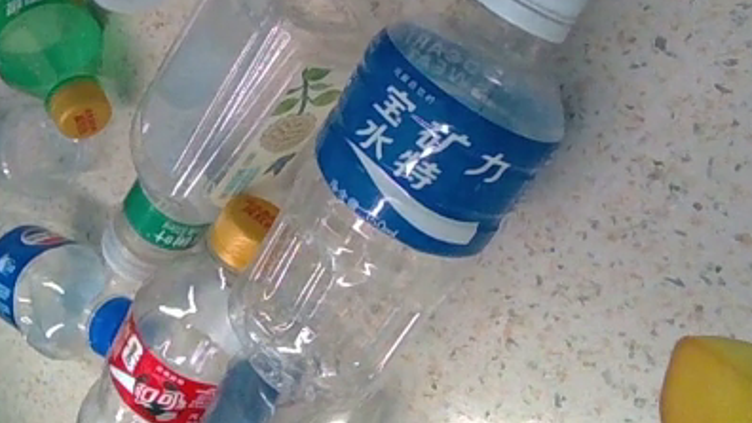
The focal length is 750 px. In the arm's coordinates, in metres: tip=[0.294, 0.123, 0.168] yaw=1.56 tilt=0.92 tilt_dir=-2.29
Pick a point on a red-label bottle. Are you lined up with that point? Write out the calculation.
Red-label bottle: pixel (154, 384)
Spot straight below the gripper: (708, 258)
Offset right in the picture ~ -0.187 m
Offset up in the picture ~ -0.058 m
Picture right, in the arm's axes = (cos(yaw), sin(yaw)) = (cos(1.56), sin(1.56)) = (0.011, 1.000)
Picture up, in the arm's axes = (-sin(yaw), cos(yaw)) = (-1.000, 0.011)
Move = offset right * picture right + offset up * picture up = -0.187 * (0.011, 1.000) + (-0.058) * (-1.000, 0.011) = (0.056, -0.188) m
Goal = tip + move = (0.294, 0.123) + (0.056, -0.188) = (0.350, -0.065) m
Distance to move = sqrt(0.056**2 + (-0.188)**2) = 0.196 m
Lined up (within 0.02 m)? 0.196 >= 0.02, so no
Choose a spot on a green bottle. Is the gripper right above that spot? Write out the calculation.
Green bottle: pixel (31, 21)
Spot straight below the gripper: (708, 258)
Offset right in the picture ~ -0.311 m
Offset up in the picture ~ 0.107 m
Picture right, in the arm's axes = (cos(yaw), sin(yaw)) = (cos(1.56), sin(1.56)) = (0.011, 1.000)
Picture up, in the arm's axes = (-sin(yaw), cos(yaw)) = (-1.000, 0.011)
Move = offset right * picture right + offset up * picture up = -0.311 * (0.011, 1.000) + 0.107 * (-1.000, 0.011) = (-0.110, -0.310) m
Goal = tip + move = (0.294, 0.123) + (-0.110, -0.310) = (0.184, -0.187) m
Distance to move = sqrt((-0.110)**2 + (-0.310)**2) = 0.329 m
Lined up (within 0.02 m)? 0.329 >= 0.02, so no
